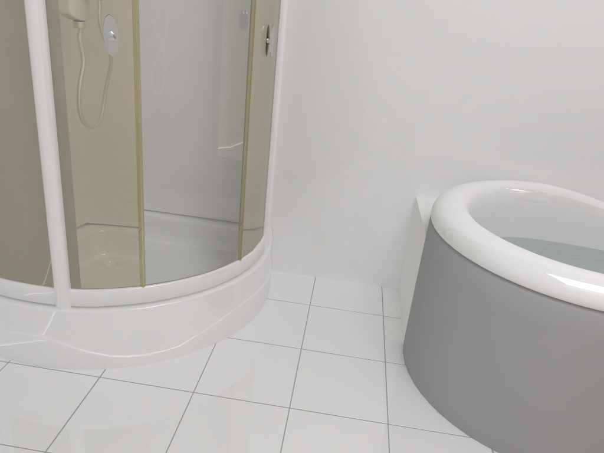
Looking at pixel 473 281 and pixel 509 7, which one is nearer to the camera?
pixel 473 281

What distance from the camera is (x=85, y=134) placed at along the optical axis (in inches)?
61.0

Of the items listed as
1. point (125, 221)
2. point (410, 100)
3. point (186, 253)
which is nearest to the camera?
point (125, 221)

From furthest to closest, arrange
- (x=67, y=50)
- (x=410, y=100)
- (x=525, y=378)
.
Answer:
(x=410, y=100), (x=525, y=378), (x=67, y=50)

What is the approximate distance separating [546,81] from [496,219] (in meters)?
0.60

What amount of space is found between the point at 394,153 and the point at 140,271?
47.6 inches

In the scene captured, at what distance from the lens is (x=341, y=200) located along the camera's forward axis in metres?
2.45

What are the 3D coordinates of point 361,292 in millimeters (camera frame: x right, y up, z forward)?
(286, -320, 2523)

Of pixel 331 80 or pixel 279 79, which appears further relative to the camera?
pixel 331 80

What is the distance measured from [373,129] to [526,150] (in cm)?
66

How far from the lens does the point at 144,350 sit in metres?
1.88

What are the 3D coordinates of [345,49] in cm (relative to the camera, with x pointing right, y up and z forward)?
(18, 74, 219)

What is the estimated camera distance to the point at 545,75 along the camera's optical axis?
2.14 m

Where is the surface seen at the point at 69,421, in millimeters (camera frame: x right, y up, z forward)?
(-719, -604, 1620)

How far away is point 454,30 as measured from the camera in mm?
2114

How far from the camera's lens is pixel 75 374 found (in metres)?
1.81

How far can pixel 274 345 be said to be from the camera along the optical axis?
2.07m

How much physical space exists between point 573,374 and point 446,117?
1183 mm

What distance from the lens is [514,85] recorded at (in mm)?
2169

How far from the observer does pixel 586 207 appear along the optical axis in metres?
2.16

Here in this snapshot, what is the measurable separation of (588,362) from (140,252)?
1397 millimetres

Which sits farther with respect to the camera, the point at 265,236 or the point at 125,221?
the point at 265,236

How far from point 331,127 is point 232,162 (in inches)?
19.2
